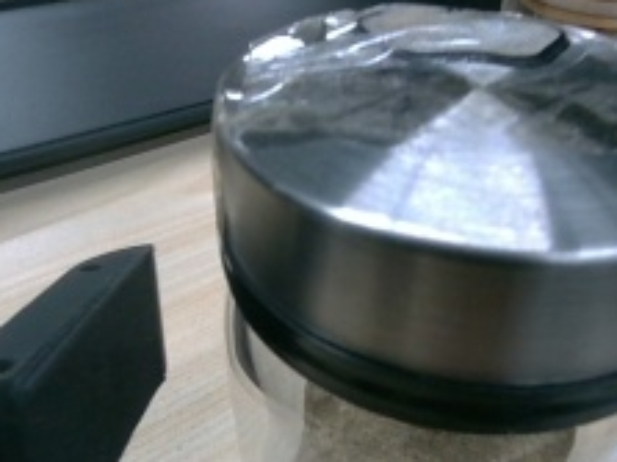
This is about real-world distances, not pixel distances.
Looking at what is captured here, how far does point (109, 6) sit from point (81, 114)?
15.0cm

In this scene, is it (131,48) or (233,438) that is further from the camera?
(131,48)

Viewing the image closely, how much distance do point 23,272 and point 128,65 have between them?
156 millimetres

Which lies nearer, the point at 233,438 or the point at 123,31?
the point at 233,438

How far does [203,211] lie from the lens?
21.8 centimetres

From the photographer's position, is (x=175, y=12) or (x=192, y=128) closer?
(x=192, y=128)

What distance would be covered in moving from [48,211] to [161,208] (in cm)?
3.9

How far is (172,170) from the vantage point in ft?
0.79

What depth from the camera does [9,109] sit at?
10.84 inches

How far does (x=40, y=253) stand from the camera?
199 millimetres

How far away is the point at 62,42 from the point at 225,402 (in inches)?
10.34

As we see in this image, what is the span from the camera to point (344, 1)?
15.66 inches

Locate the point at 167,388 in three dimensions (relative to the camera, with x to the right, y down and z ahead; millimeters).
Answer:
(-35, 40, 154)

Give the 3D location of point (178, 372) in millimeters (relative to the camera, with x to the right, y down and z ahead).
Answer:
(-33, 36, 158)

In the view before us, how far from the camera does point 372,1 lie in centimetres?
39.8

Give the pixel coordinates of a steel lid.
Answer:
(491, 189)

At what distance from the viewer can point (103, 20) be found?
36.7 cm

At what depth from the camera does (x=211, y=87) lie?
0.29m
